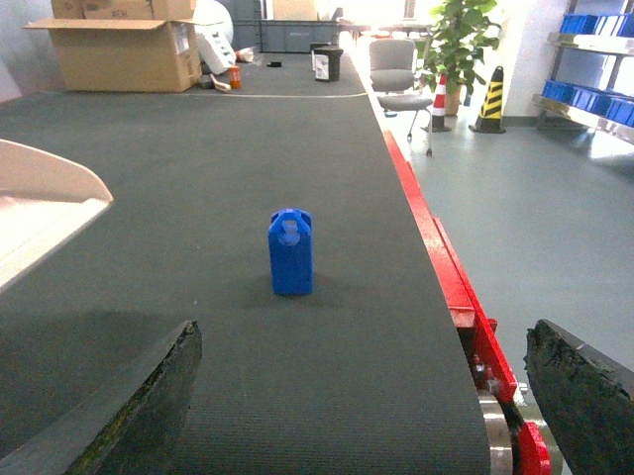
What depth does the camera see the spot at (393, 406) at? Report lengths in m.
~0.34m
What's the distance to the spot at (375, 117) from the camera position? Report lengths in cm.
~122cm
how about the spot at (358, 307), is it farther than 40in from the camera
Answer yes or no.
no
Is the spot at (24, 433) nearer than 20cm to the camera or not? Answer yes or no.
no
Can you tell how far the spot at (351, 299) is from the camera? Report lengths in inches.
~18in
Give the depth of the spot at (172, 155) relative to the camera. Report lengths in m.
~0.90m
